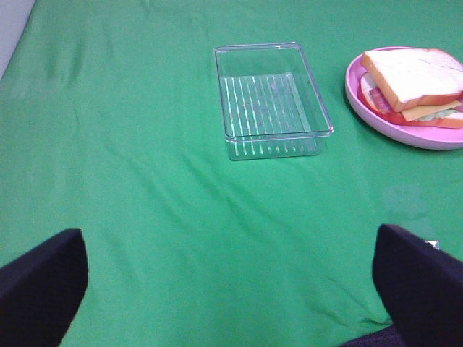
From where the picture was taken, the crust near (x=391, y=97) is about 47.7 cm away.
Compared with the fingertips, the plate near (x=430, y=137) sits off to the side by 25.7 cm to the right.
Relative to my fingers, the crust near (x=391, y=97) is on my right.
